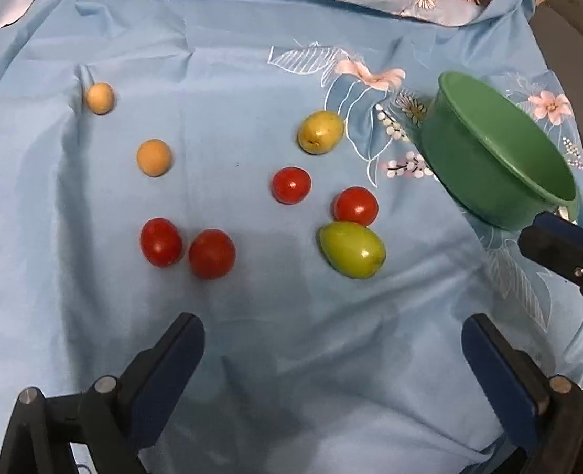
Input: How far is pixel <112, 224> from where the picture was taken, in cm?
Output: 18.8 centimetres
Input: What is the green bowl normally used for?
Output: It is normally used for holding food or other small items.
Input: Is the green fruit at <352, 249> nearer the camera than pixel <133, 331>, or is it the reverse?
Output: pixel <133, 331>
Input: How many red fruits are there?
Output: Four red fruits
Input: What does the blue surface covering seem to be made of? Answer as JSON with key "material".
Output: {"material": "fabric"}
